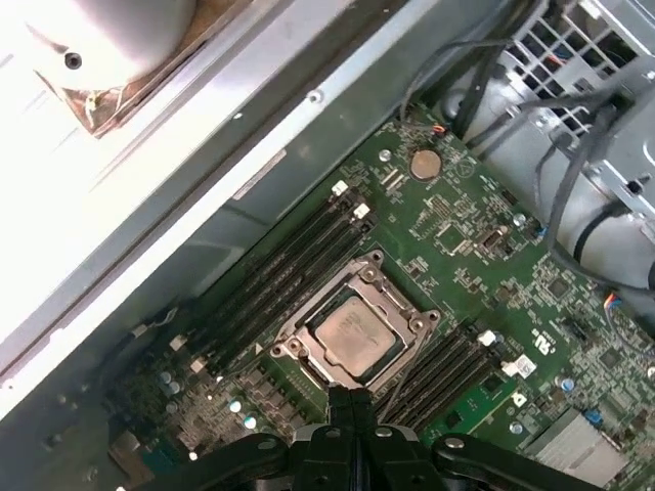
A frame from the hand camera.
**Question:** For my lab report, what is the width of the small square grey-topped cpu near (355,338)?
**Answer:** 4.3 cm

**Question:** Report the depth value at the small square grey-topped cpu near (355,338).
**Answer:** 26.9 cm

